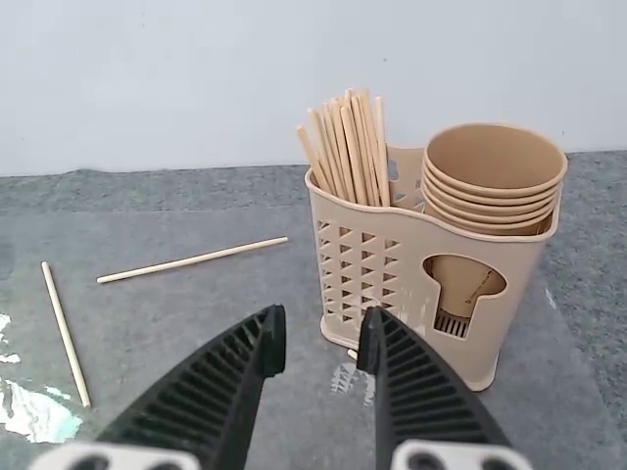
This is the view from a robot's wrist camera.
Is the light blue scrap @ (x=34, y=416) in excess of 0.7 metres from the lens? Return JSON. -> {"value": false}
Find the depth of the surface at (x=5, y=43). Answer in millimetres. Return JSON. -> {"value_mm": 473}
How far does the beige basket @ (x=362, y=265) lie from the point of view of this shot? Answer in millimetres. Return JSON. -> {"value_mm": 296}
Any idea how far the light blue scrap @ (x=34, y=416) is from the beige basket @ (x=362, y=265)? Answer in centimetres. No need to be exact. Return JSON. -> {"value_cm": 28}
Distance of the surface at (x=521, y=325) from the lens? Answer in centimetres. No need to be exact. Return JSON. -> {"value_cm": 37}
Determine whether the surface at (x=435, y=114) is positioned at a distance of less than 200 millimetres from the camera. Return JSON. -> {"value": false}
